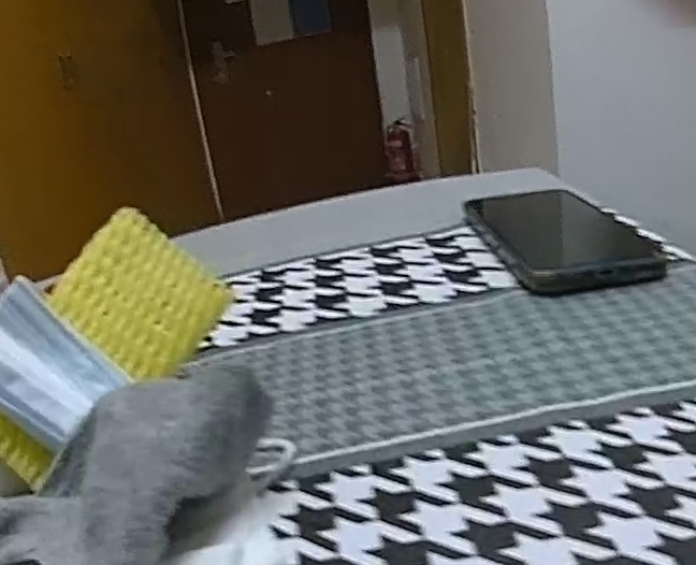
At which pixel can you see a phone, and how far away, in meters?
(564, 243), 0.345 meters

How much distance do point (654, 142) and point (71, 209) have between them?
161.4 centimetres

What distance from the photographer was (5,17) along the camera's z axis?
5.099 ft

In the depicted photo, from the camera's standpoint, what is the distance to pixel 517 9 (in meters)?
1.432

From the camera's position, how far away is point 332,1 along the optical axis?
11.920 feet

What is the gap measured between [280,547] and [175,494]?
0.111 ft

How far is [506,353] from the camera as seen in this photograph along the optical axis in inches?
10.36

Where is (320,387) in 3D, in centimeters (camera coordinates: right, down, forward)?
(-1.1, 4.2, 26.8)

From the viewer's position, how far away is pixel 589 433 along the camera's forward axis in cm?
20.1

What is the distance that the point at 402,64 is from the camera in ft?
12.362

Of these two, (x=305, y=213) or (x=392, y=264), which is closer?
(x=392, y=264)

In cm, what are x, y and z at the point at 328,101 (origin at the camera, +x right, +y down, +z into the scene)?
(-14.9, -108.4, 383.3)

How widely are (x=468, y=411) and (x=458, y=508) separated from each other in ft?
0.174

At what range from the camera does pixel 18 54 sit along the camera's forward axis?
64.39 inches

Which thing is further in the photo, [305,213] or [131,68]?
[131,68]

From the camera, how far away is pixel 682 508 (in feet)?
0.520

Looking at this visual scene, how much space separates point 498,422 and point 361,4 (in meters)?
3.823

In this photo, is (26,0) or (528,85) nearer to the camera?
(528,85)
